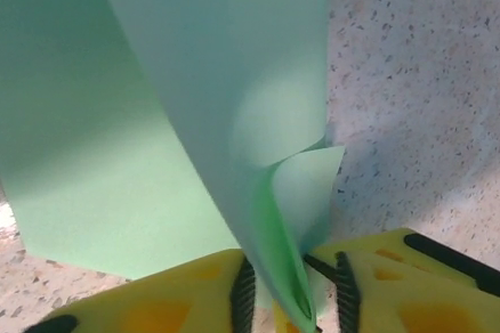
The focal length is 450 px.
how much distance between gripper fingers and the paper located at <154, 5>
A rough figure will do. Roughly 7 centimeters.
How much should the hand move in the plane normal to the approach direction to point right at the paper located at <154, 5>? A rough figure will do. Left: 3 centimeters and up: 5 centimeters.
